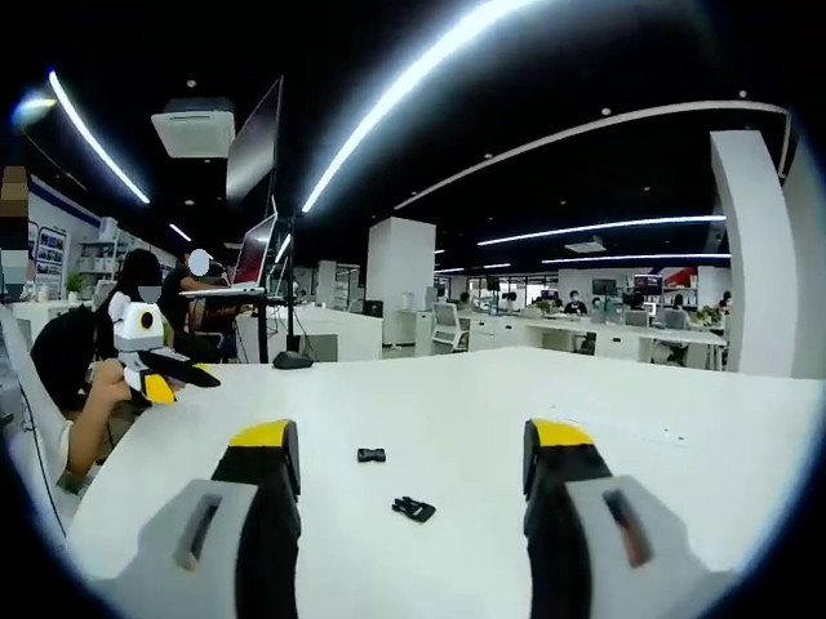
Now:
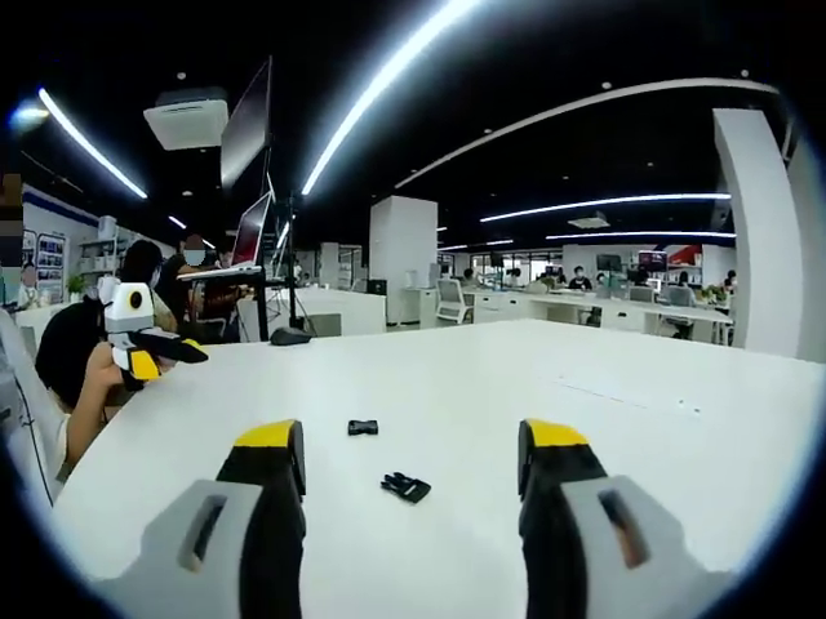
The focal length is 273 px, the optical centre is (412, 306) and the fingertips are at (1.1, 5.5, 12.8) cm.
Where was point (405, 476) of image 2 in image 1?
[413, 499]
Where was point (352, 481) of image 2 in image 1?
[361, 504]
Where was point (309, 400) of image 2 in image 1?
[313, 425]
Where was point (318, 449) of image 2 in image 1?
[325, 474]
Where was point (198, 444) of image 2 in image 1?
[203, 465]
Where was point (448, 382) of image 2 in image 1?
[447, 411]
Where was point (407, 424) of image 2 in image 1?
[410, 451]
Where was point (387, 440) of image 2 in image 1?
[395, 467]
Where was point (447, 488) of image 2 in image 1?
[449, 509]
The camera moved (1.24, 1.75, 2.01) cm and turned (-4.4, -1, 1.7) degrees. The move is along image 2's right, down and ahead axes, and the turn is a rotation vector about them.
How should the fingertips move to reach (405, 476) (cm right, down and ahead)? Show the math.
Match in image 1: (413, 499)
Lens distortion: too large to triangulate
Depth ≈ 16.7 cm
Right of the camera ≈ -0.4 cm
Down from the camera ≈ 12.1 cm
Offset = (right, down, depth) − fingertips = (-0.4, 12.1, 16.7) − (1.1, 5.5, 12.8) = (-1.5, 6.6, 3.9) cm
Between the fingers? no
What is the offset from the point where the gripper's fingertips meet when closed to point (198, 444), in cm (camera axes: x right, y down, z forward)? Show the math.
Match in image 1: (203, 465)
Lens distortion: too large to triangulate
Depth ≈ 16.5 cm
Right of the camera ≈ -19.3 cm
Down from the camera ≈ 12.5 cm
Offset = (right, down, depth) − fingertips = (-19.3, 12.5, 16.5) − (1.1, 5.5, 12.8) = (-20.4, 7.0, 3.7) cm
Between the fingers? no
